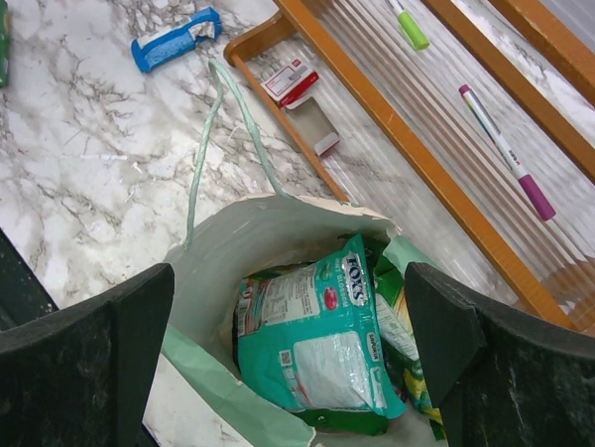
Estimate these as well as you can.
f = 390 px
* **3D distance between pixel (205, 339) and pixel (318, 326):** 125 mm.
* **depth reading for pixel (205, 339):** 375 mm.
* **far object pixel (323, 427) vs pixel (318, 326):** Pixel (323, 427).
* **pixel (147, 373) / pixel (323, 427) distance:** 284 mm.
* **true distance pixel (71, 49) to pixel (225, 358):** 487 mm.
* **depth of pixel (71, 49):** 562 mm.
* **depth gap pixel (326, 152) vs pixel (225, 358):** 97 mm.
